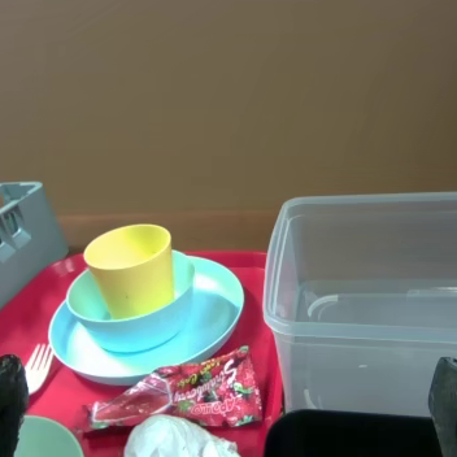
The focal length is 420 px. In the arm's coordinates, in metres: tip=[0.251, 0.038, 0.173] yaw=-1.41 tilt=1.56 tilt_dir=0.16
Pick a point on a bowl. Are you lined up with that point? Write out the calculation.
Bowl: pixel (133, 334)
Spot straight below the gripper: below the picture
Gap right in the picture ≈ -0.097 m
Gap up in the picture ≈ 0.201 m
Picture right, in the arm's axes = (cos(yaw), sin(yaw)) = (cos(-1.41), sin(-1.41)) = (0.160, -0.987)
Picture up, in the arm's axes = (-sin(yaw), cos(yaw)) = (0.987, 0.160)
Move = gap right * picture right + gap up * picture up = -0.097 * (0.160, -0.987) + 0.201 * (0.987, 0.160) = (0.183, 0.128) m
New position = tip + move = (0.251, 0.038) + (0.183, 0.128) = (0.434, 0.166) m
Distance to move = sqrt(0.183^2 + 0.128^2) = 0.223 m
Lined up (within 0.02 m)? 0.223 >= 0.02, so no
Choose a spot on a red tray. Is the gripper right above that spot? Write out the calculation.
Red tray: pixel (14, 331)
Spot straight below the gripper: below the picture
Gap right in the picture ≈ -0.238 m
Gap up in the picture ≈ 0.259 m
Picture right, in the arm's axes = (cos(yaw), sin(yaw)) = (cos(-1.41), sin(-1.41)) = (0.160, -0.987)
Picture up, in the arm's axes = (-sin(yaw), cos(yaw)) = (0.987, 0.160)
Move = gap right * picture right + gap up * picture up = -0.238 * (0.160, -0.987) + 0.259 * (0.987, 0.160) = (0.218, 0.276) m
New position = tip + move = (0.251, 0.038) + (0.218, 0.276) = (0.469, 0.314) m
Distance to move = sqrt(0.218^2 + 0.276^2) = 0.352 m
Lined up (within 0.02 m)? 0.352 >= 0.02, so no
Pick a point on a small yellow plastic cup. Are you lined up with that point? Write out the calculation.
Small yellow plastic cup: pixel (126, 255)
Spot straight below the gripper: below the picture
Gap right in the picture ≈ -0.105 m
Gap up in the picture ≈ 0.253 m
Picture right, in the arm's axes = (cos(yaw), sin(yaw)) = (cos(-1.41), sin(-1.41)) = (0.160, -0.987)
Picture up, in the arm's axes = (-sin(yaw), cos(yaw)) = (0.987, 0.160)
Move = gap right * picture right + gap up * picture up = -0.105 * (0.160, -0.987) + 0.253 * (0.987, 0.160) = (0.233, 0.144) m
New position = tip + move = (0.251, 0.038) + (0.233, 0.144) = (0.484, 0.182) m
Distance to move = sqrt(0.233^2 + 0.144^2) = 0.274 m
Lined up (within 0.02 m)? 0.274 >= 0.02, so no
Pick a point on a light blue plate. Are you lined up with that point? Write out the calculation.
Light blue plate: pixel (112, 368)
Spot straight below the gripper: below the picture
Gap right in the picture ≈ -0.118 m
Gap up in the picture ≈ 0.191 m
Picture right, in the arm's axes = (cos(yaw), sin(yaw)) = (cos(-1.41), sin(-1.41)) = (0.160, -0.987)
Picture up, in the arm's axes = (-sin(yaw), cos(yaw)) = (0.987, 0.160)
Move = gap right * picture right + gap up * picture up = -0.118 * (0.160, -0.987) + 0.191 * (0.987, 0.160) = (0.170, 0.147) m
New position = tip + move = (0.251, 0.038) + (0.170, 0.147) = (0.421, 0.185) m
Distance to move = sqrt(0.170^2 + 0.147^2) = 0.225 m
Lined up (within 0.02 m)? 0.225 >= 0.02, so no
